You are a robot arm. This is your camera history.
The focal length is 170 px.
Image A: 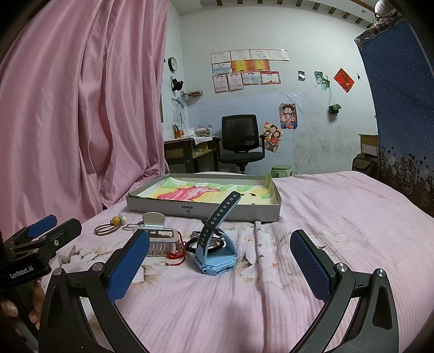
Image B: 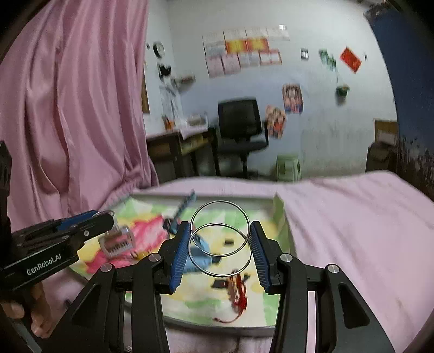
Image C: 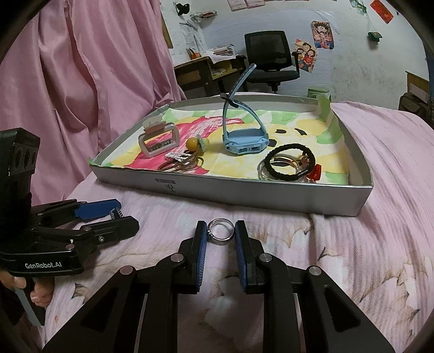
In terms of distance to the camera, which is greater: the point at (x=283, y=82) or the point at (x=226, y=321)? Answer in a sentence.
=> The point at (x=283, y=82) is the farther one.
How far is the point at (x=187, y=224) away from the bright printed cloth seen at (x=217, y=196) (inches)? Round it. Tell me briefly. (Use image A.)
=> Looks like 6 inches.
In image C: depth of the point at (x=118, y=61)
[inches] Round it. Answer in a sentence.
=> The camera is 21 inches from the point at (x=118, y=61).
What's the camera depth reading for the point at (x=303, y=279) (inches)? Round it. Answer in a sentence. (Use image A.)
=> It's about 6 inches away.
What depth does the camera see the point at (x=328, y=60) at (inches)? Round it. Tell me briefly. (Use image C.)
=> Somewhere near 47 inches.
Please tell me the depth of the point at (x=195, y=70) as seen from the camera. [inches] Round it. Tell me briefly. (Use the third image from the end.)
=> Somewhere near 80 inches.
